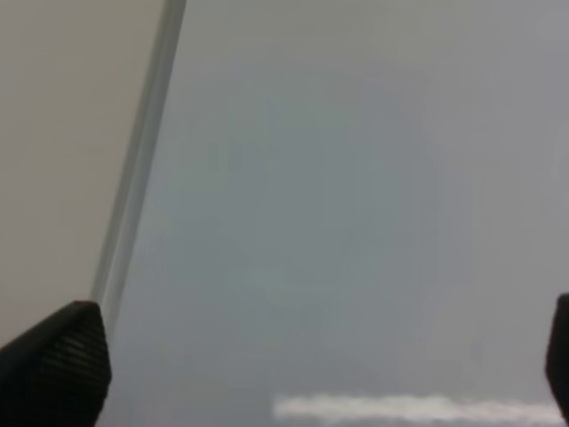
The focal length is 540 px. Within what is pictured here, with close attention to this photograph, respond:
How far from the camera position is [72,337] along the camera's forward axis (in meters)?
0.111

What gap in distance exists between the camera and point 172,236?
414 mm

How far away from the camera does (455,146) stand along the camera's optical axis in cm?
43.4

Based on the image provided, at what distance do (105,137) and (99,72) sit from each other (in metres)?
0.067

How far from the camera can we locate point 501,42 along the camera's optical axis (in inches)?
18.42

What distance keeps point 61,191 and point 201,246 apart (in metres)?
0.121

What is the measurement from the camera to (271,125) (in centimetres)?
44.7

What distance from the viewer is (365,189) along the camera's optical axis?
0.423m

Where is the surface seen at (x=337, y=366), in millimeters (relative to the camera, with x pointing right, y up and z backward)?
(33, -103, -374)

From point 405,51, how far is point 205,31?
178 millimetres

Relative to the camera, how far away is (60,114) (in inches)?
17.87

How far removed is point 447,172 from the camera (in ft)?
1.396

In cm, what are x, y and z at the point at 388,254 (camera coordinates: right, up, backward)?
(7.4, -2.8, -40.2)

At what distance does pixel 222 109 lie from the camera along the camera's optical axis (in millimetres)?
454

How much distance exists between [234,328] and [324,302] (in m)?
0.068

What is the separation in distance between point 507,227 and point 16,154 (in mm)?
389

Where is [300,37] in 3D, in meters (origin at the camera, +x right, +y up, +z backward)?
(0.009, 0.158, -0.479)

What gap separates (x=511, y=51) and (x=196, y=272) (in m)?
0.323
